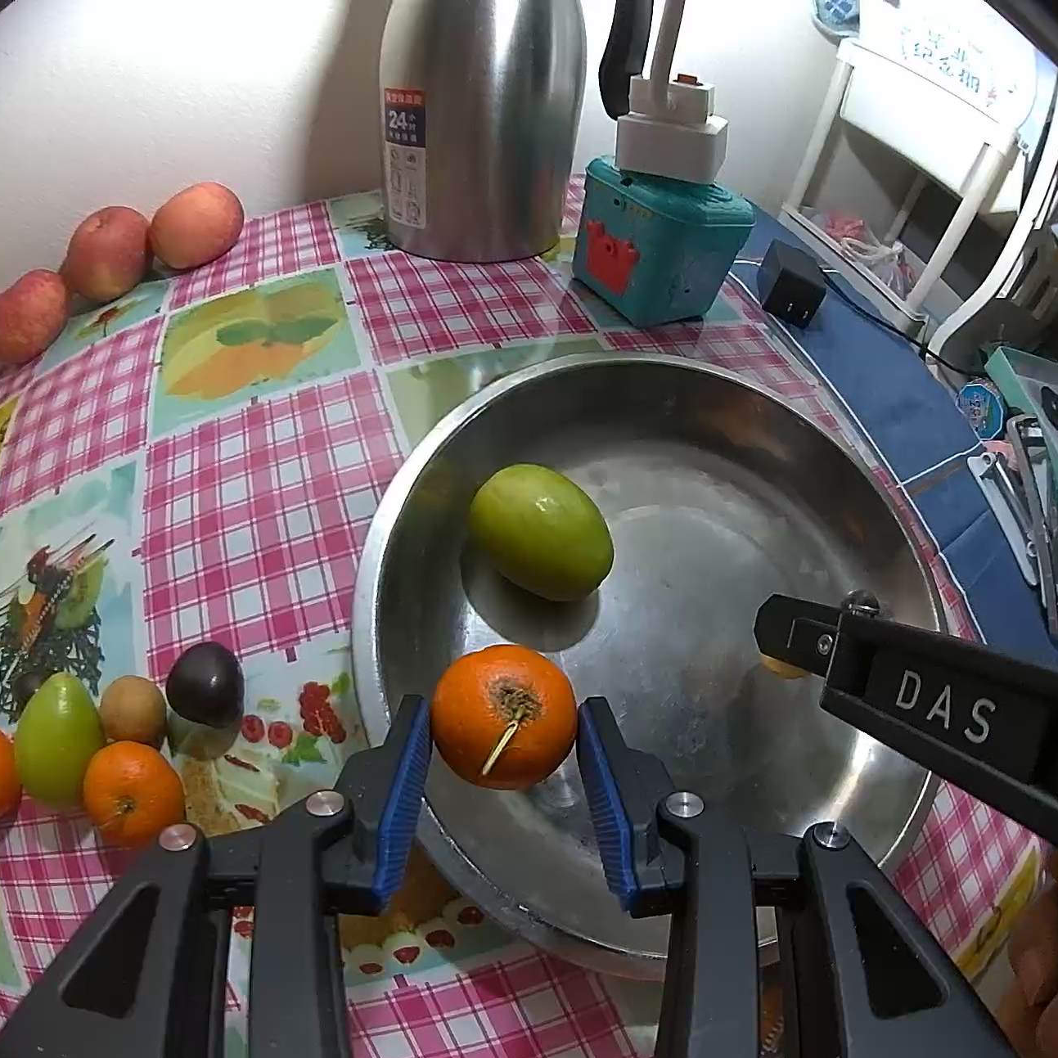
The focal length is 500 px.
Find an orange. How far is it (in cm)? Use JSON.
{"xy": [504, 717], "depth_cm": 10.8}
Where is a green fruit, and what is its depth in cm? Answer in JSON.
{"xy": [541, 533], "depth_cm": 15.6}
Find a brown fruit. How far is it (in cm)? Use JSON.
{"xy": [132, 710], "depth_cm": 13.4}
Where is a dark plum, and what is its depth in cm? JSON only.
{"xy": [205, 684], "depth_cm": 13.9}
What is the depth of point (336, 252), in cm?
27.9
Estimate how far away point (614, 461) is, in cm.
21.0
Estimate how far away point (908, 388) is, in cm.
27.9
